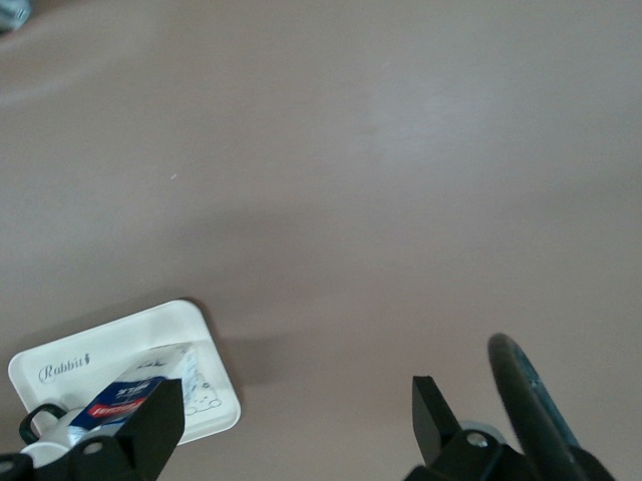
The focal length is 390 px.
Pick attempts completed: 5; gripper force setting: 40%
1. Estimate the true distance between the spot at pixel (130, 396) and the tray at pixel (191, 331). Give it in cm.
14.7 cm
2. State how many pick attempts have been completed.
5 pick attempts
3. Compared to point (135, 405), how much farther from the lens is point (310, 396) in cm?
19.0 cm
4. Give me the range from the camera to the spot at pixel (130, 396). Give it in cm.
43.3 cm
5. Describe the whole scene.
A white tray with writing and a line drawing on it sits at the lower left of a plain, greyish-beige surface, holding a white and blue package with a red patch and a white item with a black loop. Black gripper parts reach in from the bottom edge, and a dark curved object stands at the lower right. Most of the surface is empty, apart from a small bit of something at the top left corner.
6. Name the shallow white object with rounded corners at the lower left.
A tray
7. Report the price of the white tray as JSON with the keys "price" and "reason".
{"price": null, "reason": "The photo doesn't show what the tray cost, so I can't tell."}
